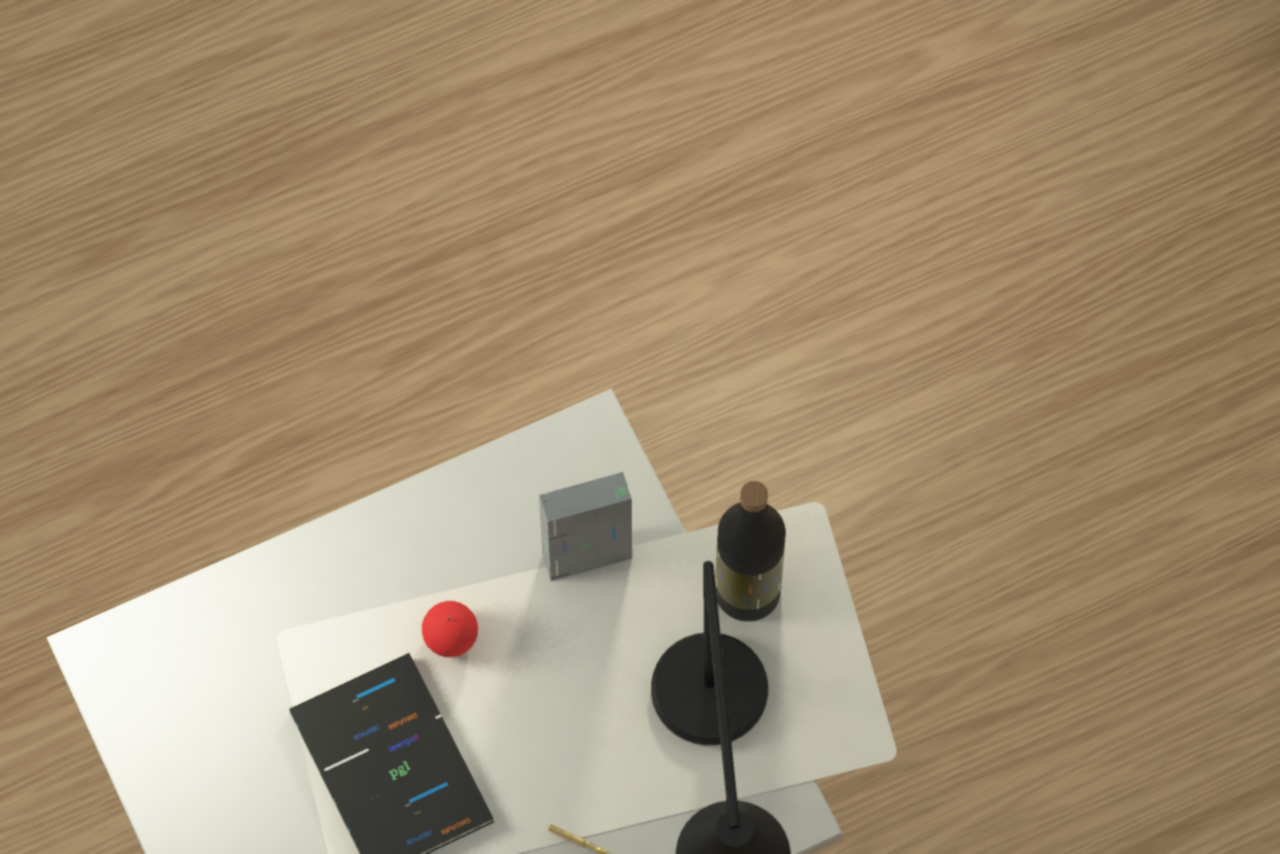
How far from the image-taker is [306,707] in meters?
4.876

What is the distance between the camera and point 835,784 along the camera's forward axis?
5675mm

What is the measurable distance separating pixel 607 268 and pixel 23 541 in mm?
885

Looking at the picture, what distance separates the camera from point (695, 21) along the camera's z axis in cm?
611.2

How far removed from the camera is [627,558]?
495.5 centimetres

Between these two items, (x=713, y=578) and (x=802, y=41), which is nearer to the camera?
(x=713, y=578)

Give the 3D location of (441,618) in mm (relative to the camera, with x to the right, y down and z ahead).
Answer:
(-225, 217, 4870)

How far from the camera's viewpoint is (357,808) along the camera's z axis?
483.0 cm

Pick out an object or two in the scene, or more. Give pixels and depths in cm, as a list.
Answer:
- bottle (750, 556): 475.1 cm

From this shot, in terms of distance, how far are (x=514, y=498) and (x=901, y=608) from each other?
938 millimetres

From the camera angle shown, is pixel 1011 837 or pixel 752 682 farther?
pixel 1011 837

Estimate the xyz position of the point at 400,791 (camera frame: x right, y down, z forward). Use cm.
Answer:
(-26.9, 41.0, 483.7)

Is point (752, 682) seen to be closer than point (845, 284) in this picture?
Yes

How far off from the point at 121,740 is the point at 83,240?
50.23 inches

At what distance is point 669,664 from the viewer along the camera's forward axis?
4.892 m

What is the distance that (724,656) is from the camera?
4.896 meters

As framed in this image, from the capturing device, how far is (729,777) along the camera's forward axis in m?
4.541

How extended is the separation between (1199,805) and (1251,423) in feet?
1.816
